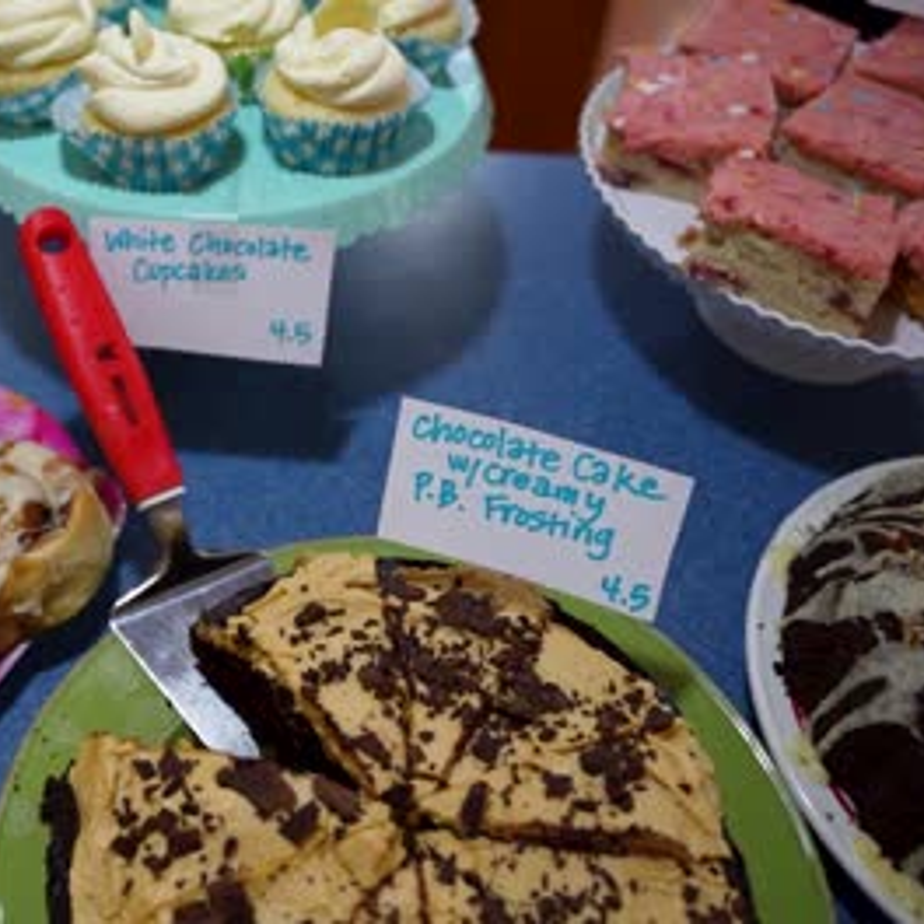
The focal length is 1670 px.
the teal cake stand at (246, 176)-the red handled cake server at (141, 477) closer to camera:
The red handled cake server.
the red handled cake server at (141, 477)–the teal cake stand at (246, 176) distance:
6.9 inches.
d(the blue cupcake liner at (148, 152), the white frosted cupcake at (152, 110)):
0.7 inches.
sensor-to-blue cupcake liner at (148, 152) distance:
28.5 inches.
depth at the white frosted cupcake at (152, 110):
28.3 inches.
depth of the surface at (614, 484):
22.7 inches.
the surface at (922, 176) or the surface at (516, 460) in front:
The surface at (516, 460).
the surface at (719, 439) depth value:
30.3 inches.
